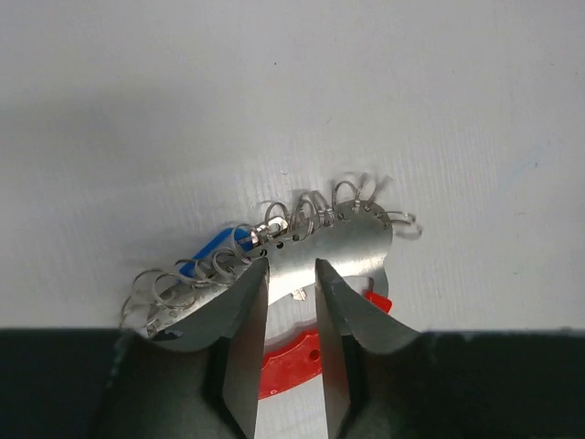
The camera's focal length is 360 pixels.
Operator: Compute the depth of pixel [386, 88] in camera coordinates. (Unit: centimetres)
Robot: 21.4cm
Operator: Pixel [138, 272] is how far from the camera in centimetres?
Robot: 18.4cm
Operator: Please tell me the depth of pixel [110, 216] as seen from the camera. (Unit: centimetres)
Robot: 17.7cm
